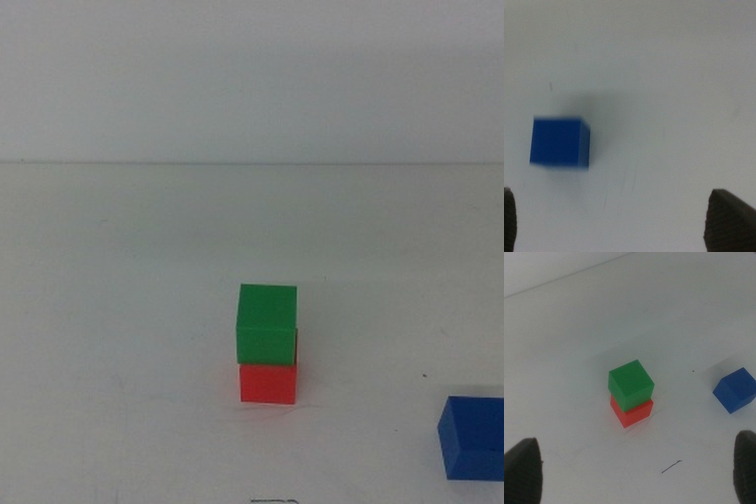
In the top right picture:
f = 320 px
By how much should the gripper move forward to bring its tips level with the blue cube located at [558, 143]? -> 18.3 cm
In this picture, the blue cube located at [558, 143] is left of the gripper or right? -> Left
